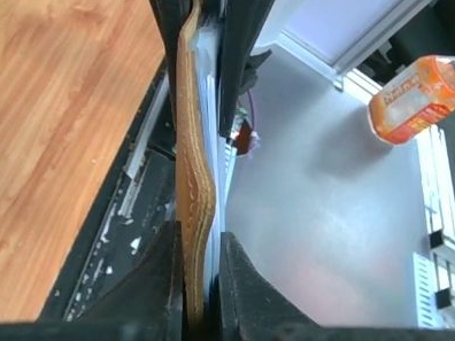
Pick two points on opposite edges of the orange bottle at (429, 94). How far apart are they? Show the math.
Actual size ≈ 10.3 cm
Opposite edges: (408, 66), (445, 116)
Size in pixels = √((445 - 408)² + (116 - 66)²) = 62 px
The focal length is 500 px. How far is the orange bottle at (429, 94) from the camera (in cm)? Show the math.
Depth = focal length · actual size / size in pixels = 500 · 10.3 / 62 = 83.1 cm
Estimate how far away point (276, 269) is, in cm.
61.0
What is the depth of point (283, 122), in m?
0.769
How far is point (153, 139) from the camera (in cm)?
60.9
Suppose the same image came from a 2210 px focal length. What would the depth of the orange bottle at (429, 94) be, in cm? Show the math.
Depth = focal length · actual size / size in pixels = 2210 · 10.3 / 62 = 367.1 cm
